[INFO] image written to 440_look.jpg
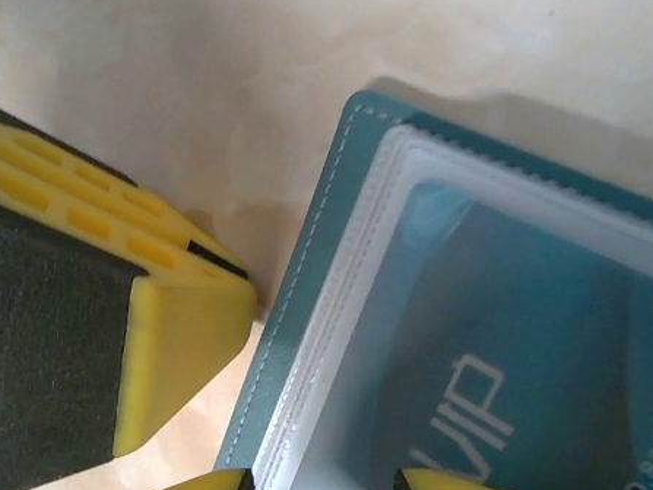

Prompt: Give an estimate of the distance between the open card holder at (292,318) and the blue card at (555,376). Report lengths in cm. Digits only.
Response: 4.9

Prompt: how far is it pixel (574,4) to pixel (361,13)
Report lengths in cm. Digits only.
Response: 4.0

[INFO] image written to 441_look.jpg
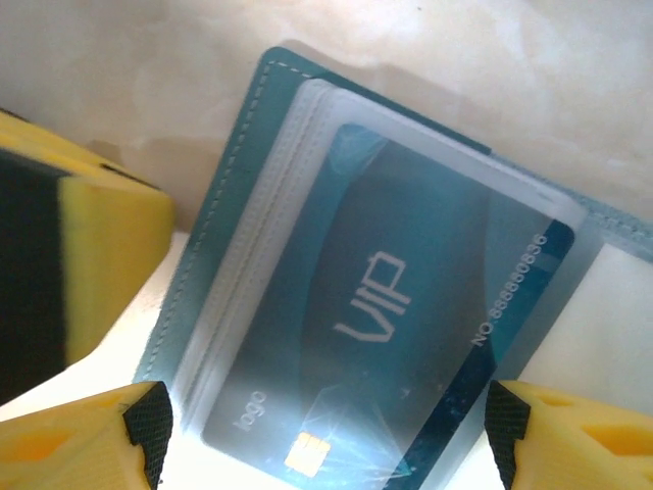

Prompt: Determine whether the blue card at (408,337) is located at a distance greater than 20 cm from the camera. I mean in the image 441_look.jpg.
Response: no

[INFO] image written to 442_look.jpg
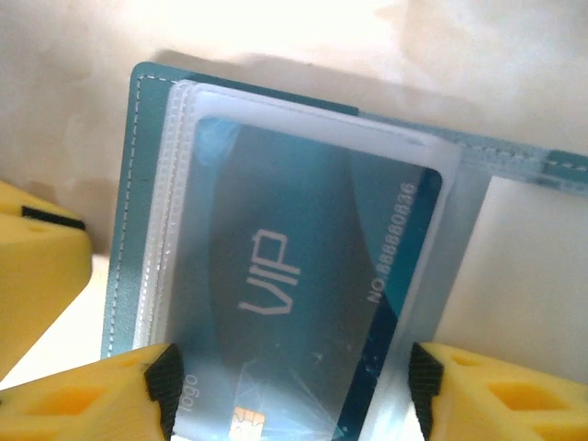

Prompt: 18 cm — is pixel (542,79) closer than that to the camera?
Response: yes

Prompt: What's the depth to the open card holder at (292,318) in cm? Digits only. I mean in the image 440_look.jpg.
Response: 11.0

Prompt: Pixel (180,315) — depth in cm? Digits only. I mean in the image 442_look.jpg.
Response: 8.9

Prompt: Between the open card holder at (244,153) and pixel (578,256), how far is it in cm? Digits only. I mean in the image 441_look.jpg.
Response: 8.1

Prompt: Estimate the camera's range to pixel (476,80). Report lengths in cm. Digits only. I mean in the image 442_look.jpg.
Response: 8.5

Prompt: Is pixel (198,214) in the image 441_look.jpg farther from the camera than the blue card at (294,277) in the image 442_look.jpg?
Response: yes

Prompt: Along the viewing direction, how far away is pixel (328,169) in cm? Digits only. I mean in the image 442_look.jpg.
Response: 7.5

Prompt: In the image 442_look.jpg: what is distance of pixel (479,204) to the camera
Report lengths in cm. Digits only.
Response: 9.0

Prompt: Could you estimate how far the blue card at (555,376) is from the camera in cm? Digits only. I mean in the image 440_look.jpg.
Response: 8.1

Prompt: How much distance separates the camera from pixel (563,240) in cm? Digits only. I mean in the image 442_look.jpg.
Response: 8.8

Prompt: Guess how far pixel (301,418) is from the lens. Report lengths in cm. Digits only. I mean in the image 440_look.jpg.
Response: 10.7

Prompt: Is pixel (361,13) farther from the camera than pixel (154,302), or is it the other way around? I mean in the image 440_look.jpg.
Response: pixel (361,13)

